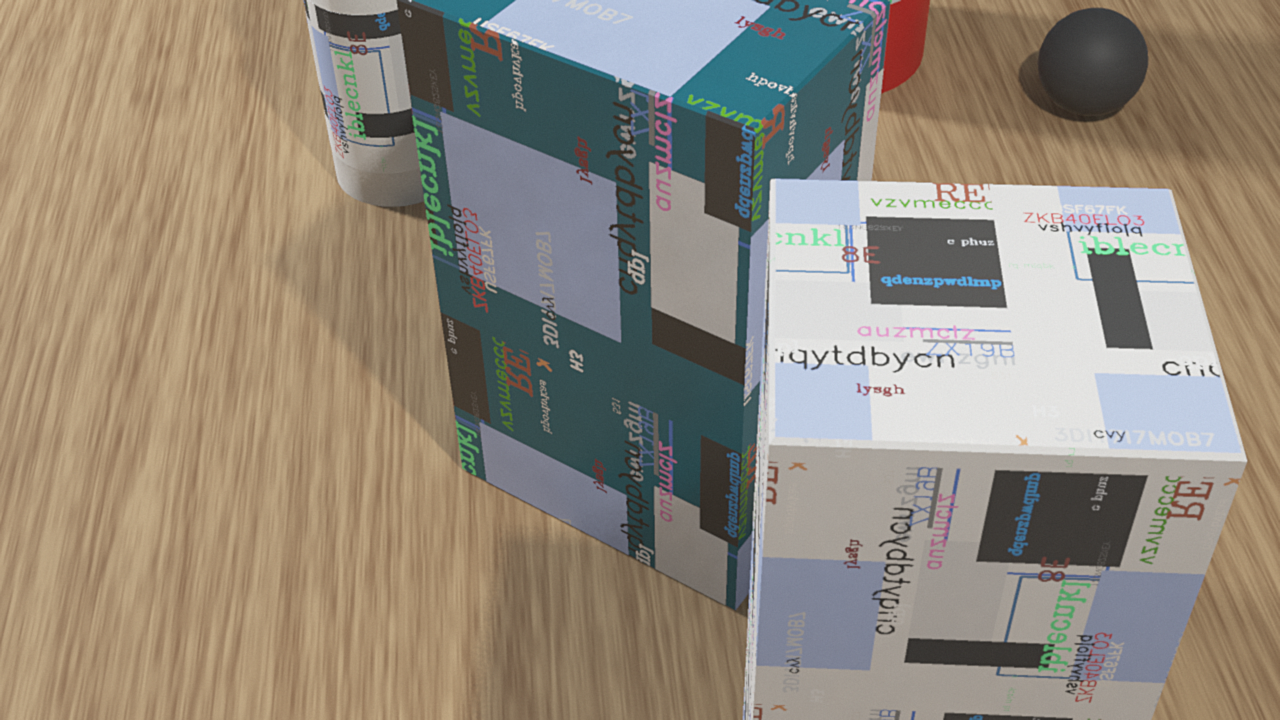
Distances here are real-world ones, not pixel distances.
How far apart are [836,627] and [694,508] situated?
0.551ft

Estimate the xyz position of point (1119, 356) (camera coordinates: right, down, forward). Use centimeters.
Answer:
(7.1, -0.1, 23.8)

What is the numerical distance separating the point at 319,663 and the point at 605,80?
0.185m

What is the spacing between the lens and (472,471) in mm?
479

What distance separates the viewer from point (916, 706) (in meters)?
0.271

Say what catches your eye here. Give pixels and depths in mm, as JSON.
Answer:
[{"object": "box", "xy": [626, 242], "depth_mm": 374}]

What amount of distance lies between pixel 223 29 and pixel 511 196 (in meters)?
0.320

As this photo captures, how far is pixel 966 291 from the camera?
0.817 feet

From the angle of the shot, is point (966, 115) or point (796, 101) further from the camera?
point (966, 115)

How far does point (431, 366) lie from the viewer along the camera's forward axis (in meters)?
0.514

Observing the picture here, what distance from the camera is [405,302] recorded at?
21.13 inches

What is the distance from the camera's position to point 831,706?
0.272m

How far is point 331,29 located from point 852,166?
0.709 feet

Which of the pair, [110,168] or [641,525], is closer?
[641,525]

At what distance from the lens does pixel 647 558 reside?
452 mm

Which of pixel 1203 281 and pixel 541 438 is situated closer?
pixel 541 438

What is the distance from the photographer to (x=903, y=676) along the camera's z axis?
26.5 centimetres

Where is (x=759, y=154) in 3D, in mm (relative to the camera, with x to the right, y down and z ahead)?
(25, -43, 335)
